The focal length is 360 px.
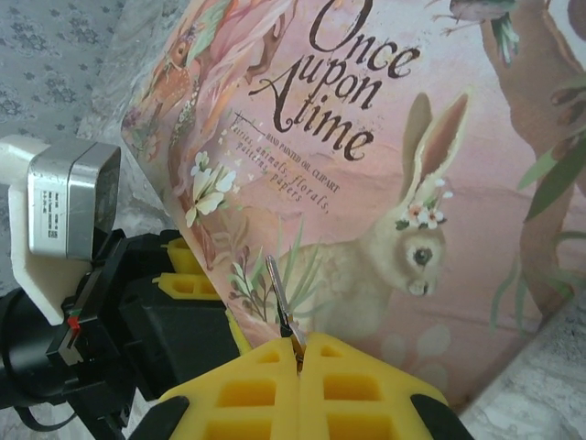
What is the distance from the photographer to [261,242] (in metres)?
0.128

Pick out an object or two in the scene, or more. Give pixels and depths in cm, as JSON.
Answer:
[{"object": "thin dark key", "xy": [277, 289], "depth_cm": 11.3}]

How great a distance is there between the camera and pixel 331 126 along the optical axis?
0.396 ft

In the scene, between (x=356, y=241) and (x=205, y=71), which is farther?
(x=205, y=71)

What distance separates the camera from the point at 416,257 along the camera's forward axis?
0.092m

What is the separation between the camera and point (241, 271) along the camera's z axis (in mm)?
130

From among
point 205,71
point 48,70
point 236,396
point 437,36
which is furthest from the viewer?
point 48,70

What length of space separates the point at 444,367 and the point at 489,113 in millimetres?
63

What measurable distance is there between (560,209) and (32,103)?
74.1 cm

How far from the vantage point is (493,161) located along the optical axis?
0.279 feet

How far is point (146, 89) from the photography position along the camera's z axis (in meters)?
0.224

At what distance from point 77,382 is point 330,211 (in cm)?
12.6

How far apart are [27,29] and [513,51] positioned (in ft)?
2.418

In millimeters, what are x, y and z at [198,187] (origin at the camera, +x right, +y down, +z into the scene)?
(-44, -15, 162)

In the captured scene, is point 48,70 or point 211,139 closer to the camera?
point 211,139

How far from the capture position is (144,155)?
0.203m

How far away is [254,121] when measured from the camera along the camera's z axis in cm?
15.0

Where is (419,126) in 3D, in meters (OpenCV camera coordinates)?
(0.035, -0.026, 0.099)
